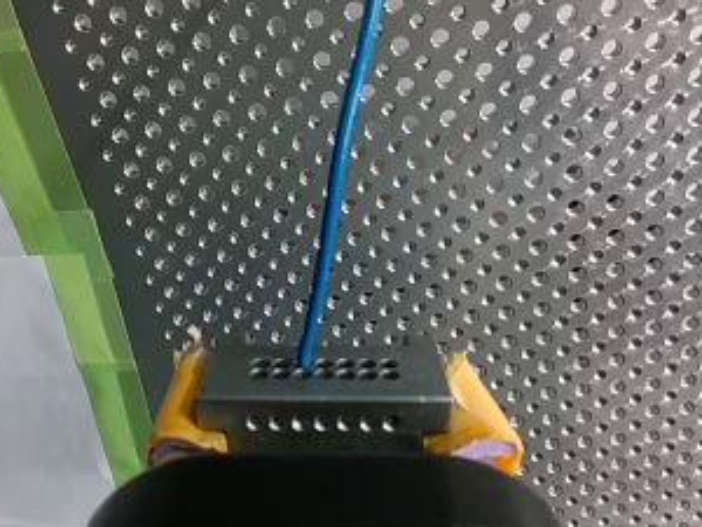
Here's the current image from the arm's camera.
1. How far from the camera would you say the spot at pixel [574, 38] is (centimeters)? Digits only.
35.2
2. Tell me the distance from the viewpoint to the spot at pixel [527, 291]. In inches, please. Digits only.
16.3
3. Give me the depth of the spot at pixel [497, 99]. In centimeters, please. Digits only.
36.6
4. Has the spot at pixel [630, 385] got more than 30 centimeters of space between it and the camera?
Yes.
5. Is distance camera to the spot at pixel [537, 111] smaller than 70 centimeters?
Yes.
